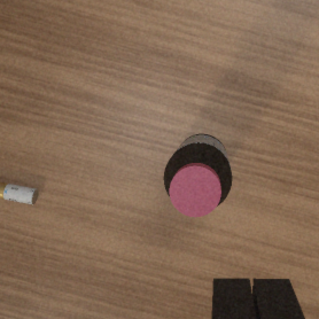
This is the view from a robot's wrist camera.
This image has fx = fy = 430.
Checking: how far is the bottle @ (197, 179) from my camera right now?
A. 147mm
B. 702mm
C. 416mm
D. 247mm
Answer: D
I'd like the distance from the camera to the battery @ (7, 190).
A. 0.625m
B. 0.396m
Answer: B
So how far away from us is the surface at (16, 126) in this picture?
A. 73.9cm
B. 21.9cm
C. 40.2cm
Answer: C
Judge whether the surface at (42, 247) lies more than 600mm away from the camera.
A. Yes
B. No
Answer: B
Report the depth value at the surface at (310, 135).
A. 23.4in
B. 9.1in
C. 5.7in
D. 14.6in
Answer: D
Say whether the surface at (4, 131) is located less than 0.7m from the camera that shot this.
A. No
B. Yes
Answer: B
